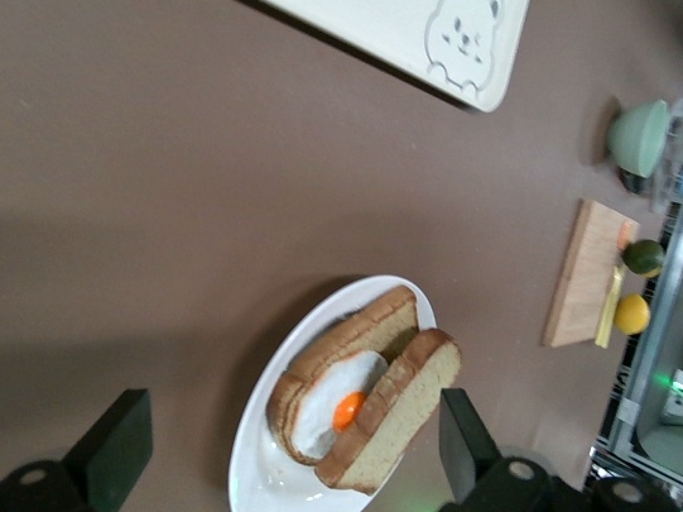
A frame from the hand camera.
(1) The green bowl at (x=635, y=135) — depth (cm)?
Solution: Looks like 73.9cm.
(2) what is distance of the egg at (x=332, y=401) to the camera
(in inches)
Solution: 13.8in or so.
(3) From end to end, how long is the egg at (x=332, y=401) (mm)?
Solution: 85mm.
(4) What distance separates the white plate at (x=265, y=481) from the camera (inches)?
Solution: That's 13.5in.
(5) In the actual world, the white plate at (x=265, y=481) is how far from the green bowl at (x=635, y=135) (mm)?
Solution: Around 717mm.
